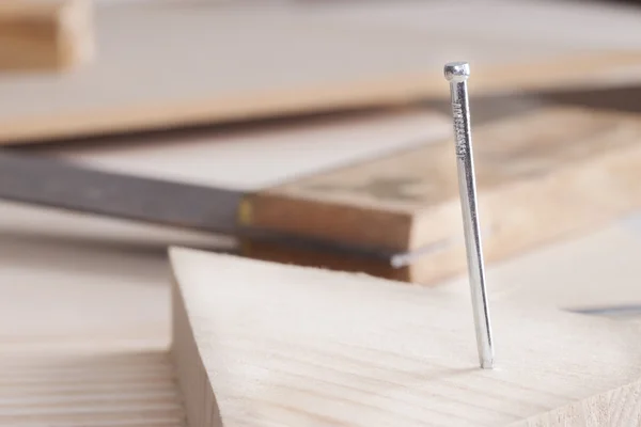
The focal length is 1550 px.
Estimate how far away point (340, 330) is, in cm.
29.8
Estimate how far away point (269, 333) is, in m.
0.296
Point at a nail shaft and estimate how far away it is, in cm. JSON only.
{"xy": [470, 207], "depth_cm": 28.4}
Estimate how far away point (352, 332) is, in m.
0.297
